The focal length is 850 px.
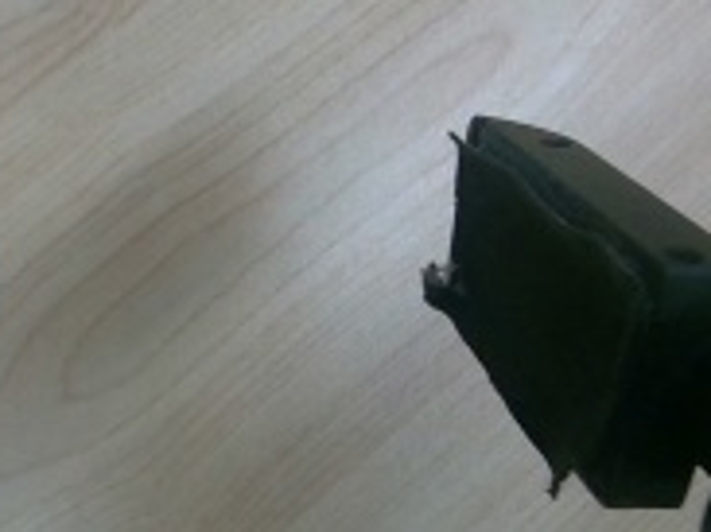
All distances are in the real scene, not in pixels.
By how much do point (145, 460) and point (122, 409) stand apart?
0.011 metres

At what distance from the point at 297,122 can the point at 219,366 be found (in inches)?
1.88

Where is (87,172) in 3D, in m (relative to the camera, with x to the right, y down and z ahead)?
(-0.048, -0.017, 0.146)

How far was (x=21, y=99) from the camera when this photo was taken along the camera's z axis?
5.55 inches

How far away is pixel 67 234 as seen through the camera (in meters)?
0.146

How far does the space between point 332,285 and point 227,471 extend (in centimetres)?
4.0

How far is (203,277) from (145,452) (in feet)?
0.113

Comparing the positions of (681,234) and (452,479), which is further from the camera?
(452,479)

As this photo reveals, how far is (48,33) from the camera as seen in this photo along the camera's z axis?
5.54 inches

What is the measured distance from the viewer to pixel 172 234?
0.152 m

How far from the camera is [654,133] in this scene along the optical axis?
176mm

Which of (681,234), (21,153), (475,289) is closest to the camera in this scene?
(681,234)

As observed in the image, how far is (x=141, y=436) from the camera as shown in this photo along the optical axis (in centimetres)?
15.5

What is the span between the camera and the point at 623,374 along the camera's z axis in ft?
0.273

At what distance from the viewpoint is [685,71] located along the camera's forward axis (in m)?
0.176

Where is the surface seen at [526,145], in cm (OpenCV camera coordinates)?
(1.9, -1.4, 10.2)

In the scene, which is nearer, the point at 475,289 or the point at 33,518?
the point at 475,289

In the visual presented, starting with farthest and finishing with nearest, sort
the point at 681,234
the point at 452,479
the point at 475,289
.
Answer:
1. the point at 452,479
2. the point at 475,289
3. the point at 681,234

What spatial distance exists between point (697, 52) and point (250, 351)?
103 mm

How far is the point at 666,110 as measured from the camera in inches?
6.92

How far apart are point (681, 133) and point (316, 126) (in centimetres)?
7.1

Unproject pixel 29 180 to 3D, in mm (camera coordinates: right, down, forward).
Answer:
(-58, -15, 143)

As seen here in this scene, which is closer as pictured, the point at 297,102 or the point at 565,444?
the point at 565,444
